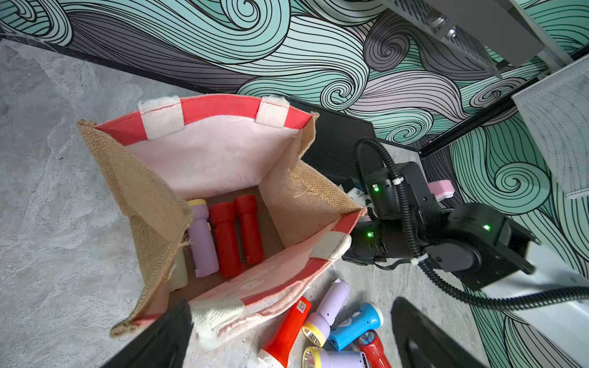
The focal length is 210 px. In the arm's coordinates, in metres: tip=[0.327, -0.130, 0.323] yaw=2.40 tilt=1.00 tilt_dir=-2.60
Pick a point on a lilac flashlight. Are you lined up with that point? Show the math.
Lilac flashlight: pixel (320, 321)
Where the gripper would land, going straight down: (248, 302)
Gap right in the image ≈ 0.188 m
Gap up in the image ≈ -0.033 m
Image right, in the arm's axes = (cos(yaw), sin(yaw)) = (cos(2.40), sin(2.40)) = (-0.737, 0.675)
Image up, in the arm's axes = (-sin(yaw), cos(yaw)) = (-0.675, -0.737)
Move = gap right × image right + gap up × image up = 0.188 × (-0.737, 0.675) + (-0.033) × (-0.675, -0.737) = (-0.116, 0.151) m
Target = tip + move = (0.327, -0.130) + (-0.116, 0.151) = (0.211, 0.021) m
Length of the move = √((-0.116)² + 0.151²) = 0.190 m
Lined up (within 0.02 m)? 0.190 ≥ 0.02, so no
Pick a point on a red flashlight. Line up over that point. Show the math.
Red flashlight: pixel (369, 343)
Where the gripper would land, going straight down: (248, 302)
Gap right in the image ≈ 0.300 m
Gap up in the image ≈ -0.073 m
Image right, in the arm's axes = (cos(yaw), sin(yaw)) = (cos(2.40), sin(2.40)) = (-0.737, 0.675)
Image up, in the arm's axes = (-sin(yaw), cos(yaw)) = (-0.675, -0.737)
Move = gap right × image right + gap up × image up = 0.300 × (-0.737, 0.675) + (-0.073) × (-0.675, -0.737) = (-0.172, 0.256) m
Target = tip + move = (0.327, -0.130) + (-0.172, 0.256) = (0.155, 0.126) m
Length of the move = √((-0.172)² + 0.256²) = 0.308 m
Lined up before the move (within 0.02 m)? 0.308 ≥ 0.02, so no
